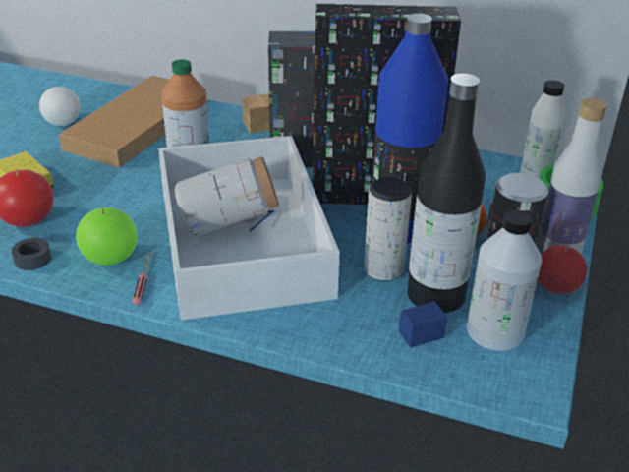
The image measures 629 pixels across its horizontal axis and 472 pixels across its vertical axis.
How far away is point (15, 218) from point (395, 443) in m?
0.909

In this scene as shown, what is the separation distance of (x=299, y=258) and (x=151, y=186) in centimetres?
36.6

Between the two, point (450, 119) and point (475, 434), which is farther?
point (475, 434)

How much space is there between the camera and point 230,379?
1.783 meters

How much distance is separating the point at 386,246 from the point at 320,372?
0.616 ft

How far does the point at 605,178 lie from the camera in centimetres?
249.8

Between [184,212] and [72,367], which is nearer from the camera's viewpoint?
[184,212]

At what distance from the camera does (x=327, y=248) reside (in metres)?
1.023

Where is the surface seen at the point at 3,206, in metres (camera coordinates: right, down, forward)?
(-0.427, -0.040, 1.099)

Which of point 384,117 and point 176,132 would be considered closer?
point 384,117

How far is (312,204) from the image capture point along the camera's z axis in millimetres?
1092

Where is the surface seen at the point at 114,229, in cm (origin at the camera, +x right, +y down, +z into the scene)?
(-25.9, -0.8, 103.6)

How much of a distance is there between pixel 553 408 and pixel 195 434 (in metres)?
0.952

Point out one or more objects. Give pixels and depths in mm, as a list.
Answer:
- block (256, 112): 1360 mm
- bottle (504, 285): 899 mm

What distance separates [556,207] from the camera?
1.044 m

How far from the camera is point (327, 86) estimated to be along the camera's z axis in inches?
43.00

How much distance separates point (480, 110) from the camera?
1478 mm

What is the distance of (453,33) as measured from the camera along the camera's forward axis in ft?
3.426
